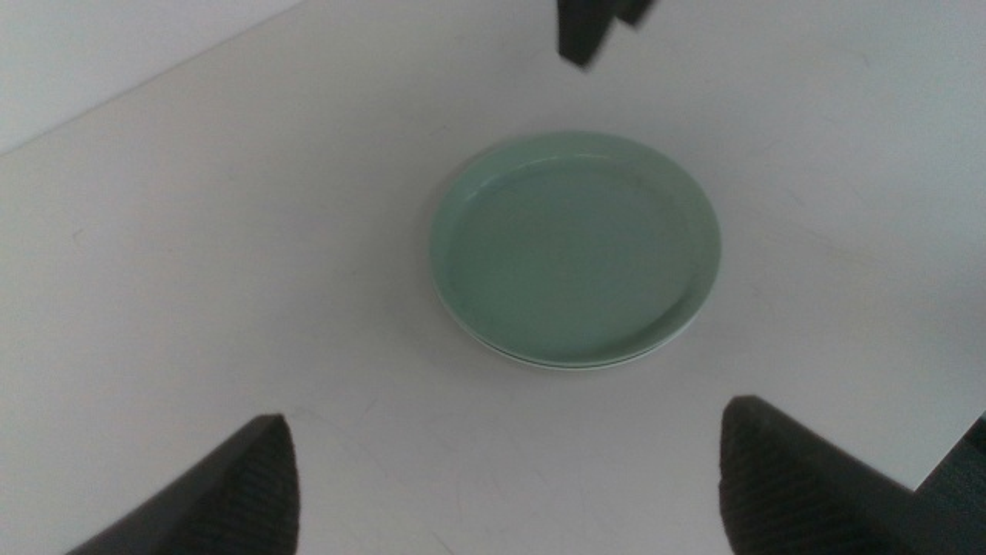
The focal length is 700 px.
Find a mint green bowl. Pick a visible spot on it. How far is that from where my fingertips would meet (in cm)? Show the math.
Where the fingertips would meet: at (515, 459), depth ≈ 11.9 cm
Mint green bowl: at (576, 228), depth ≈ 47.6 cm
Forward = object depth - fingertip depth = 47.6 - 11.9 = 35.7 cm
Right of the fingertips ≈ 5.4 cm
Down from the fingertips ≈ -6.5 cm
Distance = √(forward² + right² + down²) = √(35.7² + 5.4² + (-6.5)²) = 36.7 cm
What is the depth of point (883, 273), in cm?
45.2
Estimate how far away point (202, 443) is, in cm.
41.1
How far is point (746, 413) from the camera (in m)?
0.108
